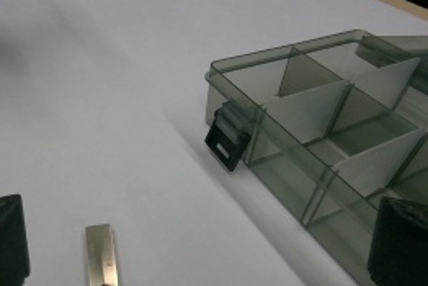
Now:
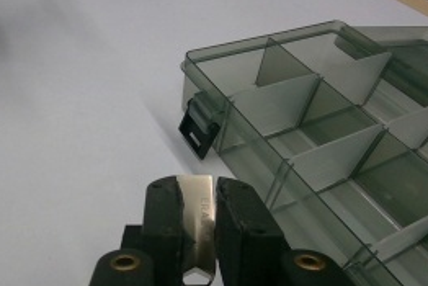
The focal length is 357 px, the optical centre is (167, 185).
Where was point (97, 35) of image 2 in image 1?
[113, 51]
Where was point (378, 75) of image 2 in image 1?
[406, 82]
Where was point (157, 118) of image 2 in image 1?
[180, 131]
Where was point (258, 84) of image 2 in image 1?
[282, 94]
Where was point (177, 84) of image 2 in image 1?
[198, 97]
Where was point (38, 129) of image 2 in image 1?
[59, 144]
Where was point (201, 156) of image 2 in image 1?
[231, 168]
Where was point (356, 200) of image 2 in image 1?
hidden
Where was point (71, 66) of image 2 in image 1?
[89, 81]
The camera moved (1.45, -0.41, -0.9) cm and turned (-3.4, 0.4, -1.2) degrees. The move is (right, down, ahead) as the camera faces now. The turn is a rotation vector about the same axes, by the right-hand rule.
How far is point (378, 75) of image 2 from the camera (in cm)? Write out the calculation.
Same point in image 1: (406, 82)
Lens distortion: small
With the camera's turn undone = (406, 82) rotated by (3.4, -0.4, 1.2) degrees = (409, 64)
Shift in x = 409 - 378 = 31 px
Pixels from centre = 409 - 167 = 242 px
Depth = (focal length · move right - pixels from centre · move ahead) / shift = (357 · 1.45 - 242 · (-0.9)) / 31 = (517.65 - (-217.8)) / 31 = 735.45 / 31 = 23.7 cm
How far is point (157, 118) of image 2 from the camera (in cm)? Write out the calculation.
Same point in image 1: (180, 131)
Lens distortion: small
With the camera's turn undone = (180, 131) rotated by (3.4, -0.4, 1.2) degrees = (179, 109)
Shift in x = 179 - 157 = 22 px
Pixels from centre = 179 - 167 = 12 px
Depth = (focal length · move right - pixels from centre · move ahead) / shift = (357 · 1.45 - 12 · (-0.9)) / 22 = (517.65 - (-10.8)) / 22 = 528.45 / 22 = 24.0 cm
